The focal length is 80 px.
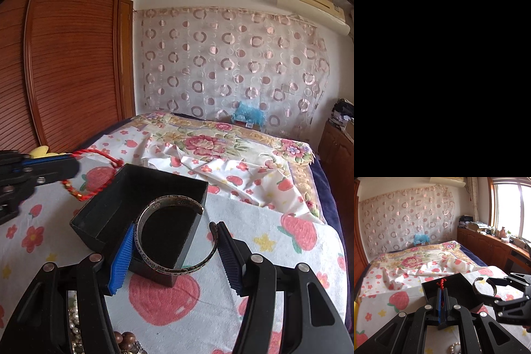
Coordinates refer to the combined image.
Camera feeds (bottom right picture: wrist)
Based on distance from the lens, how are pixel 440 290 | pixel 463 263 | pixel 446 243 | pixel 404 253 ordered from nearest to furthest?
pixel 440 290
pixel 463 263
pixel 404 253
pixel 446 243

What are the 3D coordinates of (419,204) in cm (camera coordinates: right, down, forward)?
(-51.4, -136.5, 143.7)

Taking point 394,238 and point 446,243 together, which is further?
point 394,238

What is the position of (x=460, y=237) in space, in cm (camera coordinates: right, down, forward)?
(45.9, -75.5, 209.3)

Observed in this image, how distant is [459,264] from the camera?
30.88 inches

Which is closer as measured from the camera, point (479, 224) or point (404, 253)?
point (404, 253)

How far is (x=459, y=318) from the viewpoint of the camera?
61 mm

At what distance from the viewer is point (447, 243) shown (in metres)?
1.376

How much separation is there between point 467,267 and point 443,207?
1690 millimetres

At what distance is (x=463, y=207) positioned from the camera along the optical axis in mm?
1801

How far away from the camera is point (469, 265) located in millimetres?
715

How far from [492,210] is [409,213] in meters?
1.835

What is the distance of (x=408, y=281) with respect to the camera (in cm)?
66.9

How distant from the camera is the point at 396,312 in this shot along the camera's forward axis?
7.61 inches

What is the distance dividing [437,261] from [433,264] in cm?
7.2

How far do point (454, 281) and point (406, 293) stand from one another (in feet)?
0.557

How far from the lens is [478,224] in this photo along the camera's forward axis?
4.699ft
